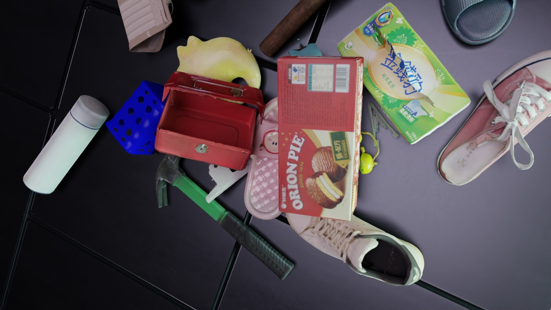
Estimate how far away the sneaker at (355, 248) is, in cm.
63.0
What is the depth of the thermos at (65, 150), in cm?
82.3
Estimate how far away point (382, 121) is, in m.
0.64
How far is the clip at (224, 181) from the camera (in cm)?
72.1
